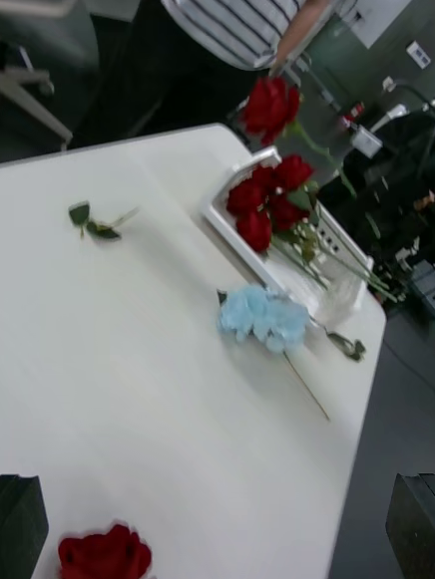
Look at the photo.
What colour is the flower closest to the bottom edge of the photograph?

The flower closest to the bottom edge is red.

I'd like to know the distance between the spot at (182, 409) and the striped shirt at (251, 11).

~109.8cm

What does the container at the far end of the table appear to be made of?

The container appears to be made of plastic.

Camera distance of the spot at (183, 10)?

~108.0cm

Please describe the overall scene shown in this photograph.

A pale table with rounded corners holds several flowers, some of them lying loose and others resting in or on a container near the far end. A person stands beyond the table, and a cluttered dark area with assorted equipment is visible to the right. Dark gripper fingers appear at the lower left and lower right edges of the view.

